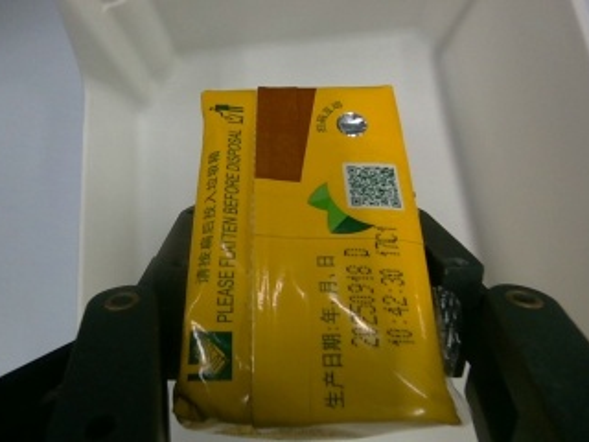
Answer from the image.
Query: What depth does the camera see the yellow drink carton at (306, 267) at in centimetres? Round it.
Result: 8 centimeters
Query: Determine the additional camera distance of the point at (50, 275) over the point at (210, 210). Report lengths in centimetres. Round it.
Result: 12 centimeters
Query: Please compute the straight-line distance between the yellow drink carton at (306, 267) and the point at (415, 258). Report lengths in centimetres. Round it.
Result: 2 centimeters
